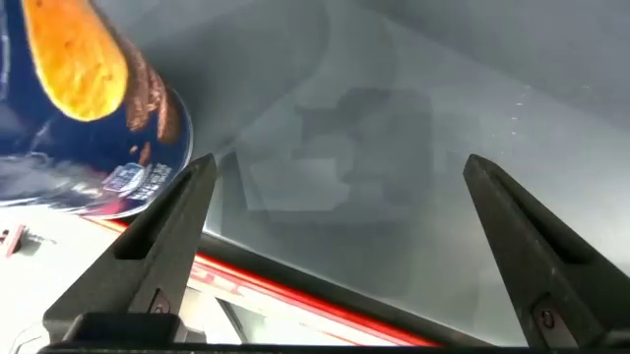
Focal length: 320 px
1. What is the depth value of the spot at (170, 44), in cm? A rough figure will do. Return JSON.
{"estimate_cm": 15}
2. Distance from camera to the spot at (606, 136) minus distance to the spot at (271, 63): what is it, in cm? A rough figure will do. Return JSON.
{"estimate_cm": 3}
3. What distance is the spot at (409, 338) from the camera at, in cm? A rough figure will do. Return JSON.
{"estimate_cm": 15}
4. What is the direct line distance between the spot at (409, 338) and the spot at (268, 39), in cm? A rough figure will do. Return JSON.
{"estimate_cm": 16}
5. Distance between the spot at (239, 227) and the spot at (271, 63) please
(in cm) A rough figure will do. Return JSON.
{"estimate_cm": 8}
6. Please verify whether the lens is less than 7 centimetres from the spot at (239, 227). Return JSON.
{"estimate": false}
